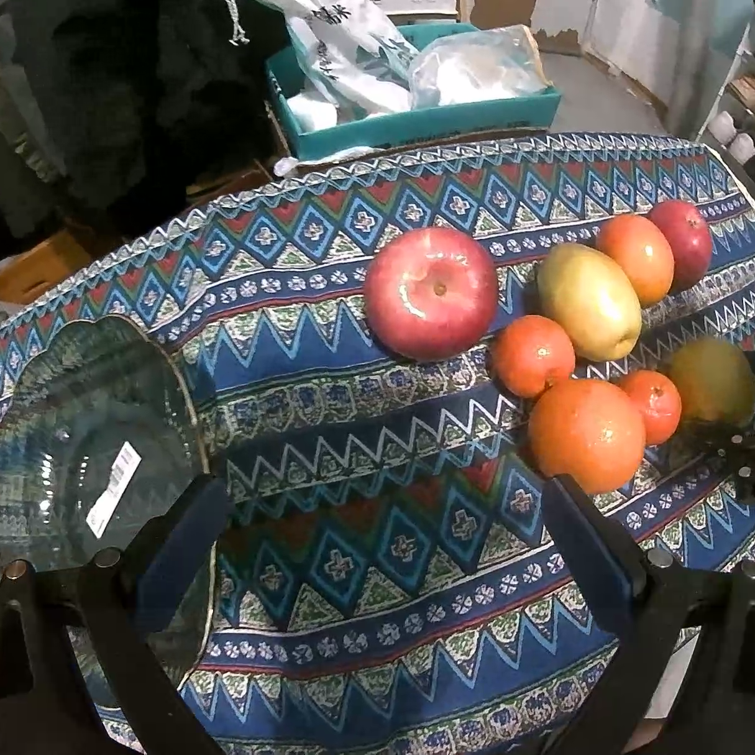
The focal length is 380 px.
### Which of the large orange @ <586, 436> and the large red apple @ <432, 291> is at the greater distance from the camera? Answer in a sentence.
Between the large orange @ <586, 436> and the large red apple @ <432, 291>, the one lying at greater depth is the large red apple.

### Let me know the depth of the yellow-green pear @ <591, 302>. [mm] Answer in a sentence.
From where the picture was taken, the yellow-green pear @ <591, 302> is about 182 mm away.

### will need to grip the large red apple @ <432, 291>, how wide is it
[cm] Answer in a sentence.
The physical width of the large red apple @ <432, 291> comes out to 6.9 cm.

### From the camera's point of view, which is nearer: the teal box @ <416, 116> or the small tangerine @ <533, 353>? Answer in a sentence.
Of the teal box @ <416, 116> and the small tangerine @ <533, 353>, the shallower in depth is the small tangerine.

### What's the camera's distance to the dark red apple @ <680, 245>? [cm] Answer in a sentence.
The camera is separated from the dark red apple @ <680, 245> by 20.8 cm.

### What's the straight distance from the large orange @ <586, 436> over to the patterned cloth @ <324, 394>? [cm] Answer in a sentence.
From the large orange @ <586, 436> to the patterned cloth @ <324, 394> it is 13.5 cm.

